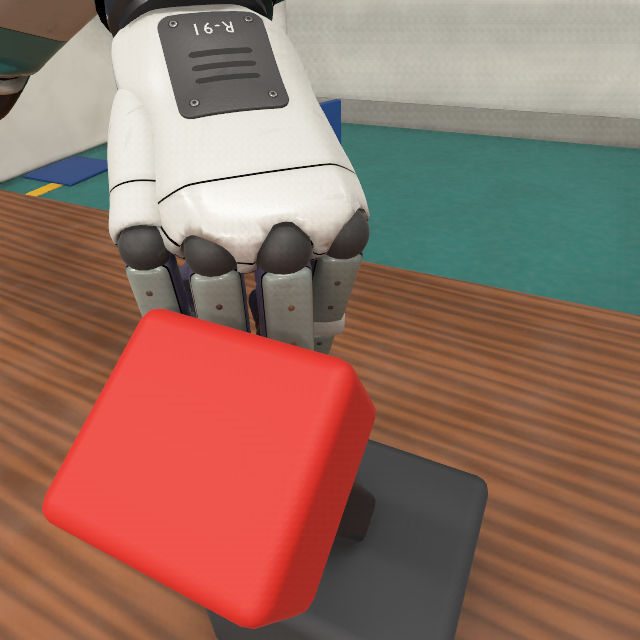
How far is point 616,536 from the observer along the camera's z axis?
31.1cm

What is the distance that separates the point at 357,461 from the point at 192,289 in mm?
71

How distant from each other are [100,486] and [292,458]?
0.133 ft

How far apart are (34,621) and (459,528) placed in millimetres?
245

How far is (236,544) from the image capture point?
88 mm

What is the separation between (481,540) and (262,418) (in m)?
0.271

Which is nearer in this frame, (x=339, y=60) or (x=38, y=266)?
(x=38, y=266)

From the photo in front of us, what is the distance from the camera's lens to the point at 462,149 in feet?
11.132

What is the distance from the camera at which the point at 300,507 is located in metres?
0.090

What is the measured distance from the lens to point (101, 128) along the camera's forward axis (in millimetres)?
3721

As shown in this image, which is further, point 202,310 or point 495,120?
point 495,120

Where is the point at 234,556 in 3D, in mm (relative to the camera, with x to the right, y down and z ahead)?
(-15, 42, 87)

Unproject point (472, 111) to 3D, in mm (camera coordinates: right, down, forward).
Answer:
(1108, -1515, 3594)

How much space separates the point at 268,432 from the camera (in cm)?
9.6

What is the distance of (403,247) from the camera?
2.276 metres

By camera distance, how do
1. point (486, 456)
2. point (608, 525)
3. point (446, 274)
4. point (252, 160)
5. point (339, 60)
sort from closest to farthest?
point (252, 160), point (608, 525), point (486, 456), point (446, 274), point (339, 60)

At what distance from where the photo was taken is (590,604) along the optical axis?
0.916 ft

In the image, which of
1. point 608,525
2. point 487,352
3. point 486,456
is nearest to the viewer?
point 608,525

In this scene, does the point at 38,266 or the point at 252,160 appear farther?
the point at 38,266

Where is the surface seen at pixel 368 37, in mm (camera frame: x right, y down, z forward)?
(358, -2083, 3646)

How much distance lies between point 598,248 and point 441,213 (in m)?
0.746

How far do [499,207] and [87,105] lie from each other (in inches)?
116.40

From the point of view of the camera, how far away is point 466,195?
8.995ft
